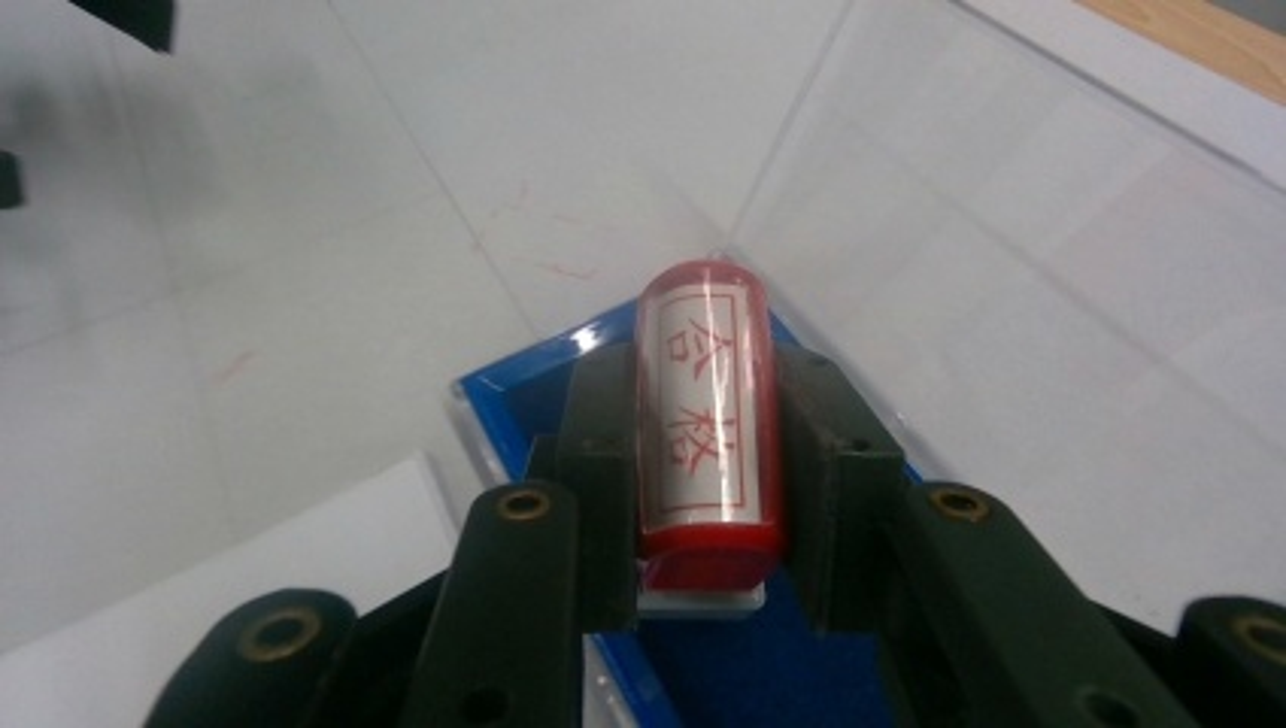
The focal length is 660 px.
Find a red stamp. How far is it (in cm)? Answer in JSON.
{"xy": [708, 423], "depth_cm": 8.3}
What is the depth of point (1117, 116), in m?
0.12
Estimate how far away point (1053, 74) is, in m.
0.12
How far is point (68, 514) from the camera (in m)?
0.17
